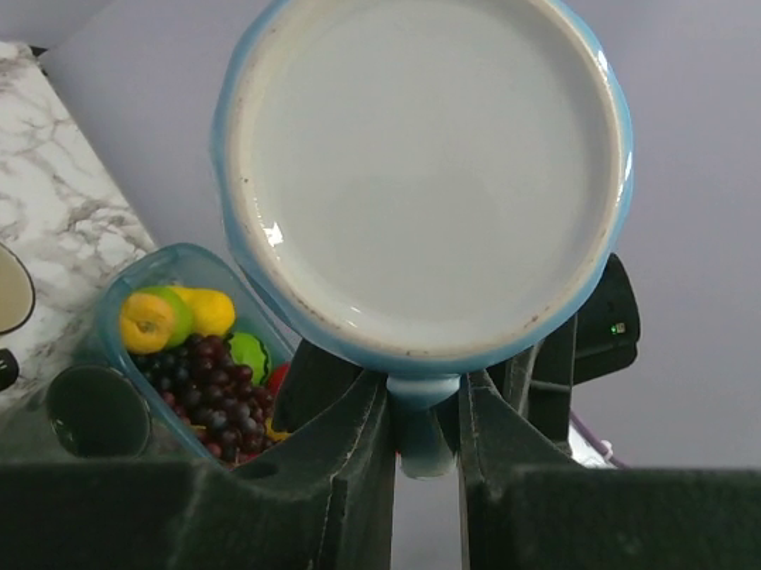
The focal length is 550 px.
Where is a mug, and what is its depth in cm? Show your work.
Pixel: (422, 131)
Edges: (268, 6), (574, 311)
Size in the image = √((574 − 268)² + (311 − 6)²) = 432 px
Physical size ≈ 7.9 cm
Distance from the camera = focal length × physical size ÷ size in the image = 550 × 7.9 ÷ 432 = 10.1 cm
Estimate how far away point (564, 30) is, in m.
0.102
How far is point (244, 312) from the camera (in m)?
0.711
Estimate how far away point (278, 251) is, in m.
0.100
